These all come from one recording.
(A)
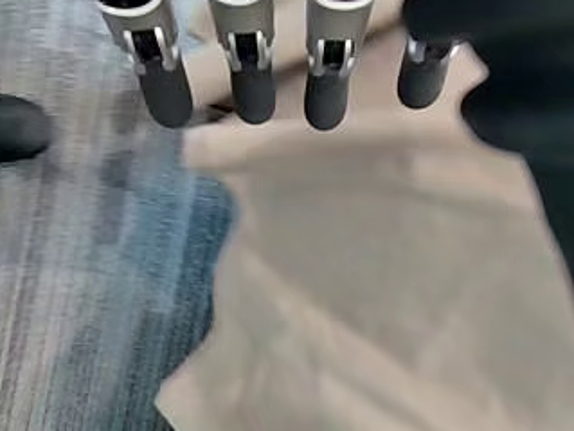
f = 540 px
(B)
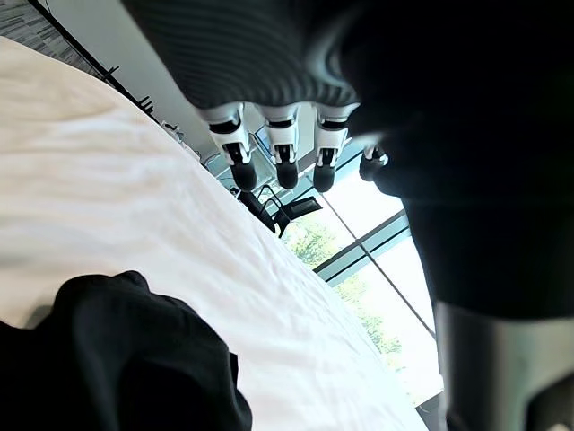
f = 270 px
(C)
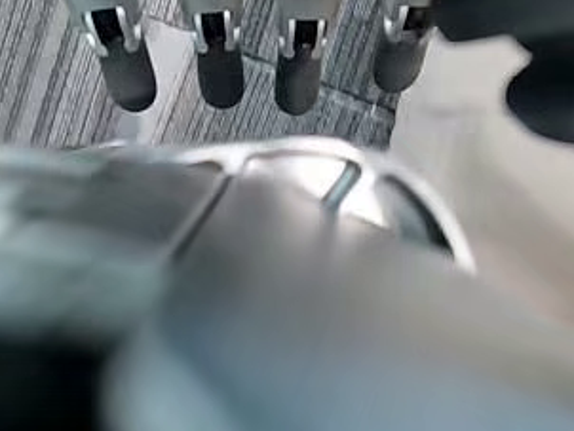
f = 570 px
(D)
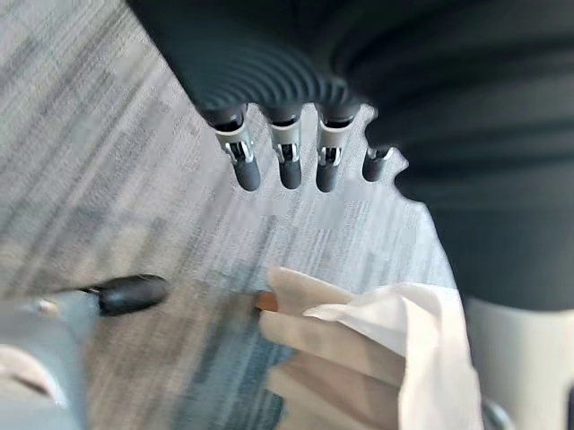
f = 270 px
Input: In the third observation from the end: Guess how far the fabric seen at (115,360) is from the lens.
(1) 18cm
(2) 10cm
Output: 2
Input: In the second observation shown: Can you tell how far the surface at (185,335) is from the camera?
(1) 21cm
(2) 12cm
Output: 2
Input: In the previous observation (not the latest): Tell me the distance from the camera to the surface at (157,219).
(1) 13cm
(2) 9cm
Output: 1
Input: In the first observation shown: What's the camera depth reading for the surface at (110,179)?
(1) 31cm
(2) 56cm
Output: 2
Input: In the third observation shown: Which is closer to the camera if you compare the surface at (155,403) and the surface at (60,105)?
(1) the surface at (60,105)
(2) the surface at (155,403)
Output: 2
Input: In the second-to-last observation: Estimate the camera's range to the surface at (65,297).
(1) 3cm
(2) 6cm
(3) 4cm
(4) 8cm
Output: 4
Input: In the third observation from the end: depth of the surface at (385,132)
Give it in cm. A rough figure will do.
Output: 5cm.
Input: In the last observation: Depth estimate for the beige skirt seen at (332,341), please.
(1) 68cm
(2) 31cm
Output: 2
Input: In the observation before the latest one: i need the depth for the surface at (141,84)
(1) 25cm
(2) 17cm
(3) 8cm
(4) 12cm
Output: 2
